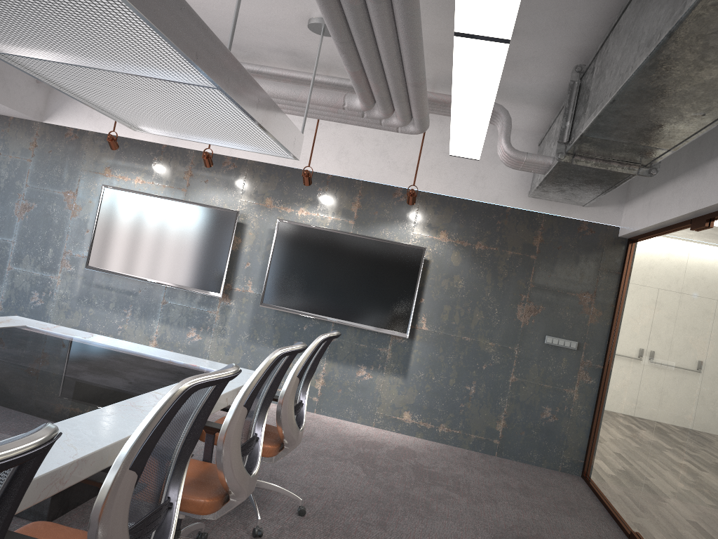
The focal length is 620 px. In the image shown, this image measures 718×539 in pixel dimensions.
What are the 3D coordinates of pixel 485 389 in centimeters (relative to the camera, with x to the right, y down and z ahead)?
(130, 123, 640)

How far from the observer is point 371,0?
9.61 ft

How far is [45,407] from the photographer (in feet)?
8.18

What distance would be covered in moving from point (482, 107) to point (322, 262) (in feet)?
12.2

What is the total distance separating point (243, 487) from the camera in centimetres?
270

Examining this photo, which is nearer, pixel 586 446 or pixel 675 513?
pixel 675 513

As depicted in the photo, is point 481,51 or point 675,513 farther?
point 675,513

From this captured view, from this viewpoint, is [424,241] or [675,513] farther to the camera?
[424,241]

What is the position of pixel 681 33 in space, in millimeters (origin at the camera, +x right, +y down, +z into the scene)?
(1238, -907, 2390)

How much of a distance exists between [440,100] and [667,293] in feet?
7.93

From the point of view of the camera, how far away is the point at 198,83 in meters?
3.12

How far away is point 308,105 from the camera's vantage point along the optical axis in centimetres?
473

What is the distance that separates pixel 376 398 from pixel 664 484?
298cm

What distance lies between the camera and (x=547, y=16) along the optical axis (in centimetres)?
390

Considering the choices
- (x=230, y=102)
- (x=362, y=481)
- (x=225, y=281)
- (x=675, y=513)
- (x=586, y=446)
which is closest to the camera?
(x=230, y=102)

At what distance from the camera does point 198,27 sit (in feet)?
8.94

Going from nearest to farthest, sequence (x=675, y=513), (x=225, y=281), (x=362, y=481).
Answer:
(x=675, y=513) < (x=362, y=481) < (x=225, y=281)

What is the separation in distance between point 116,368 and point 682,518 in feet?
11.6

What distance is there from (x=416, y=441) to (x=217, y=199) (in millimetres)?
3362

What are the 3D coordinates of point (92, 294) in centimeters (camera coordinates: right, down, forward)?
(-302, 28, 703)

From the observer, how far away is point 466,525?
425 cm

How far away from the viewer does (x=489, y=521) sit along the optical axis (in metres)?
4.42

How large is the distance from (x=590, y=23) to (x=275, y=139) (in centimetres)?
212
